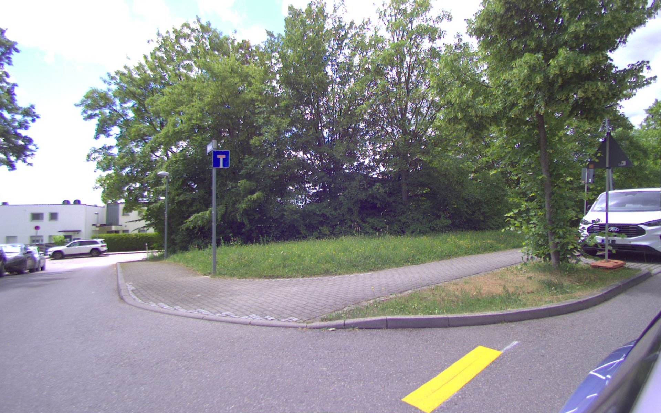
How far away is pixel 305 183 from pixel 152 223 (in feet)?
37.0

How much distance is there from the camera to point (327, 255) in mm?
8496

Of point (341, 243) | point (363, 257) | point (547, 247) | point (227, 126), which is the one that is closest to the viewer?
point (547, 247)

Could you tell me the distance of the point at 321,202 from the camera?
17.2m

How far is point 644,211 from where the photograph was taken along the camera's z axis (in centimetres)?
892

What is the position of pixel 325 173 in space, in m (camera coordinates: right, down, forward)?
(-0.04, -1.45, 17.89)

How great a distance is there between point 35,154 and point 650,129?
45150mm

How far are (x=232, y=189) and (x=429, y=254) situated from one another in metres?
10.2

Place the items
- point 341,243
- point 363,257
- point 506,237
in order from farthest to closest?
point 506,237 > point 341,243 > point 363,257

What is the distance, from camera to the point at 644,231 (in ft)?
28.3

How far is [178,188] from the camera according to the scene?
16971 millimetres

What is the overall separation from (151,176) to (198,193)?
10.9 feet

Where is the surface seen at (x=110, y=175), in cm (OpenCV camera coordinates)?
(-1407, -168, 2231)

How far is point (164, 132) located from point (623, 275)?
716 inches

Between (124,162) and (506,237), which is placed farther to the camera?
(124,162)

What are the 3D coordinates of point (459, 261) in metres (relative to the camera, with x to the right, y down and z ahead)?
(3.37, 1.44, 8.65)

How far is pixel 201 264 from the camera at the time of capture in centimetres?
942

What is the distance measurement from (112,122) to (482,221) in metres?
22.1

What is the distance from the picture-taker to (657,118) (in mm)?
30636

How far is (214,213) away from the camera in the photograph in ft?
50.8

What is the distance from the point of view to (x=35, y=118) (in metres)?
17.7

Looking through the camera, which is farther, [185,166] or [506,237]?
[185,166]
